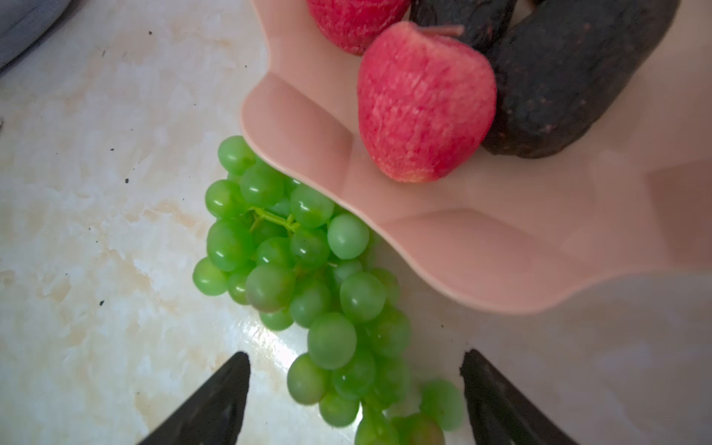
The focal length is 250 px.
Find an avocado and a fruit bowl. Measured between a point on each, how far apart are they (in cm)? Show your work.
Avocado: at (567, 59), depth ≈ 8.8 cm
Fruit bowl: at (517, 230), depth ≈ 9.9 cm
Difference in the image plane ≈ 5.8 cm
Depth difference = 9.9 − 8.8 = 1.1 cm
Straight-line distance = √(difference in the image plane² + depth difference²) = √(5.8² + 1.1²) = 5.9 cm
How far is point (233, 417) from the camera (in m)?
0.083
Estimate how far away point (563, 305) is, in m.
0.122
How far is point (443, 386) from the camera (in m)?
0.117
